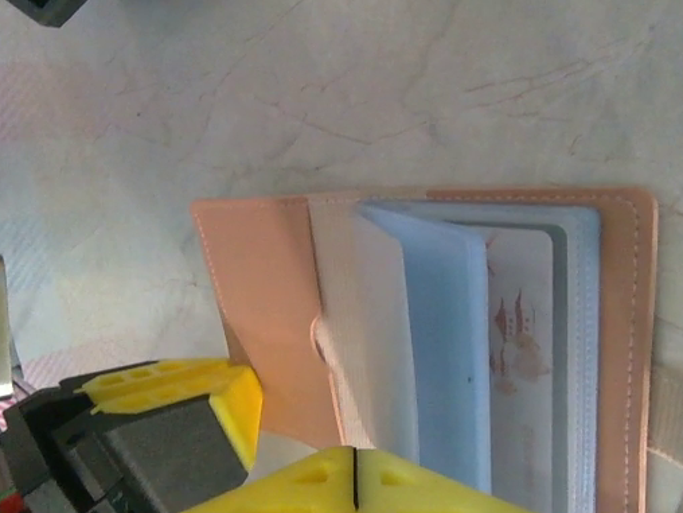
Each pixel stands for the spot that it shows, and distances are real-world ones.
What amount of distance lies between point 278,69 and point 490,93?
0.082 m

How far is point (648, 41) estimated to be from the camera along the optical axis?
0.107m

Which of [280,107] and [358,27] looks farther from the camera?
[280,107]

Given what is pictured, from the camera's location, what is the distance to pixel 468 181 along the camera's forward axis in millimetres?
142

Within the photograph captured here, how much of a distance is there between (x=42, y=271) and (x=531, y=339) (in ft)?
1.414

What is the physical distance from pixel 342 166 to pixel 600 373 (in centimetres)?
9.8

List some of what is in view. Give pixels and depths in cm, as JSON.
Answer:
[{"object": "pale printed plastic card", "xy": [522, 342], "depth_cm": 12.9}]

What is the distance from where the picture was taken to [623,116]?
113 millimetres

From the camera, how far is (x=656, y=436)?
0.396 ft

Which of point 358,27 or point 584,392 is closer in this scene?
point 584,392

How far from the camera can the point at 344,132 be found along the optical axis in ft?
0.557

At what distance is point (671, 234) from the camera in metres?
0.111

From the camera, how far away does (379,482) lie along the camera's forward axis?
0.075m

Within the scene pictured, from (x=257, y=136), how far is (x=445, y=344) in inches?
4.54

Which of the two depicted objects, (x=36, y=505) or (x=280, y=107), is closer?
(x=36, y=505)

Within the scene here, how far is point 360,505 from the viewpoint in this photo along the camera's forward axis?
0.225ft

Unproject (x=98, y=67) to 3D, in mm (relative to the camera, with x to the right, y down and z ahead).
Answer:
(-128, -99, 283)

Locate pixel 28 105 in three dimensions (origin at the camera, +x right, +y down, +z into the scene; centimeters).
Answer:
(-21.8, -10.5, 37.2)
